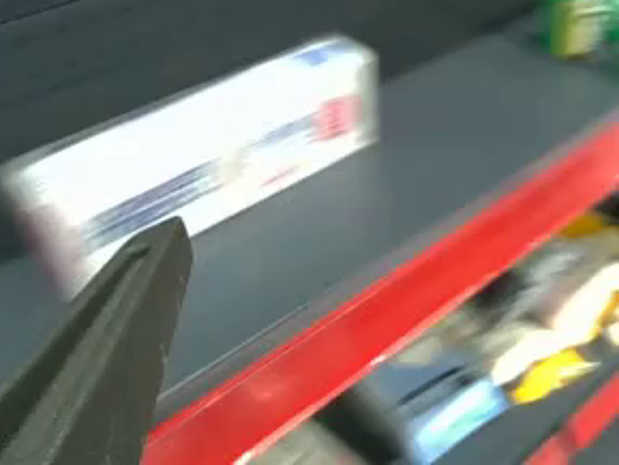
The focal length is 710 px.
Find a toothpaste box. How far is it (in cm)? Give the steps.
Pixel: (187, 159)
Endpoints: (29, 232), (372, 67)
Size in the image = √((372 - 29)² + (232 - 67)²) = 381 px
Real size ≈ 20.5 cm
Depth = focal length · real size / size in the image = 710 · 20.5 / 381 = 38.2 cm
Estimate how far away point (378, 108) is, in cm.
48.4
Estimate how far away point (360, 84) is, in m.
0.412
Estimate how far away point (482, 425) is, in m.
0.789
